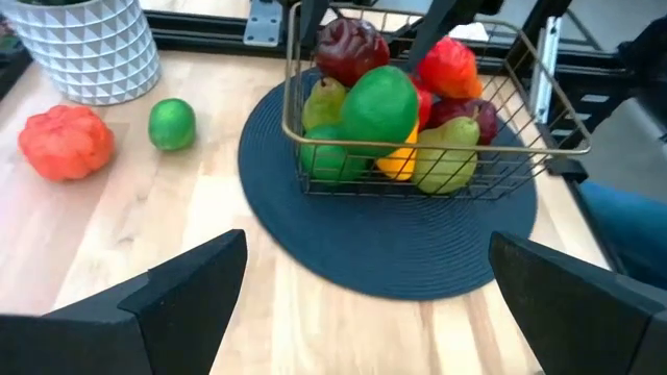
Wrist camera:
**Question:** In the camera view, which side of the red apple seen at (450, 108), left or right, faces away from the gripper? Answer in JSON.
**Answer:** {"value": "right"}

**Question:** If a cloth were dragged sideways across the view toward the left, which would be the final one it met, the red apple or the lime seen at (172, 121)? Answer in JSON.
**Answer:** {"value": "the lime"}

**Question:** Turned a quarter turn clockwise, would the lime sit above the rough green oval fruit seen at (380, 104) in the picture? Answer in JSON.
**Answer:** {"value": "yes"}

